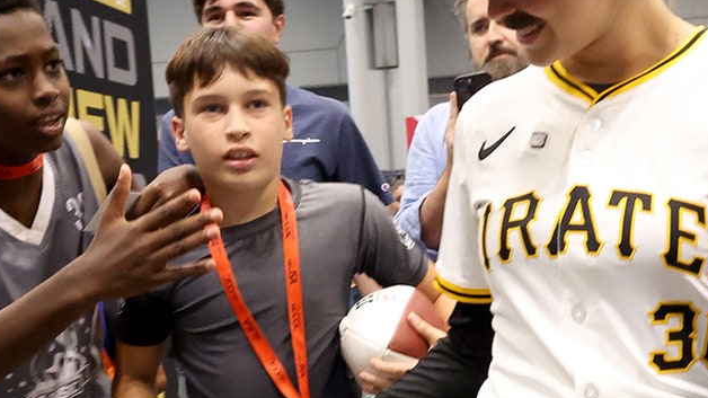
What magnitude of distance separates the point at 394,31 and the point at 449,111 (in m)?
9.68

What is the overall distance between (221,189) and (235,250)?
14 centimetres

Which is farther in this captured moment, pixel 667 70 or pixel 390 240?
pixel 390 240

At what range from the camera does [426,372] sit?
158 cm

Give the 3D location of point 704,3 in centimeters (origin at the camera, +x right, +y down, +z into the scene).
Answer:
(512, -285, 1339)

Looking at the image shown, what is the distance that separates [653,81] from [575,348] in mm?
395

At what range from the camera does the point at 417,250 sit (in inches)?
88.1

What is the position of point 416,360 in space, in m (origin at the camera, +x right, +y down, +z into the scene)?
(0.13, 0.33, 1.90)

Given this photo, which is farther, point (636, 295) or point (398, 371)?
point (398, 371)

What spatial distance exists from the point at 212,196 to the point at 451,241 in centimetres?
69

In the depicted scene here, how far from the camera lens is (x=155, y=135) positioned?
14.4 ft

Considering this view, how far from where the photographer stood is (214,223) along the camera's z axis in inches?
61.4

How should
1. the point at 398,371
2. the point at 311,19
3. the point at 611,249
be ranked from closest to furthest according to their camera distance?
1. the point at 611,249
2. the point at 398,371
3. the point at 311,19

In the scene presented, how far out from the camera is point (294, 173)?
2740 millimetres

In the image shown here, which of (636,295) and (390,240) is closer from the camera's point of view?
(636,295)

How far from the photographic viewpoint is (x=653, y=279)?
1.24 meters

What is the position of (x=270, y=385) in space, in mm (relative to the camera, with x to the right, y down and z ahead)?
(-178, 394, 1986)

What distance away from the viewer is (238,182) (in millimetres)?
1993

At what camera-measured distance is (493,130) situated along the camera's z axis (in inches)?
58.0

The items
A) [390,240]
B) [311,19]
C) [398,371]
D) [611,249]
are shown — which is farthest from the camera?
[311,19]

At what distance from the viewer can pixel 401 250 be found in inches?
86.3

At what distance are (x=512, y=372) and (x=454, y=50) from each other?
42.8ft

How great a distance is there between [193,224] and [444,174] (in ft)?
3.92
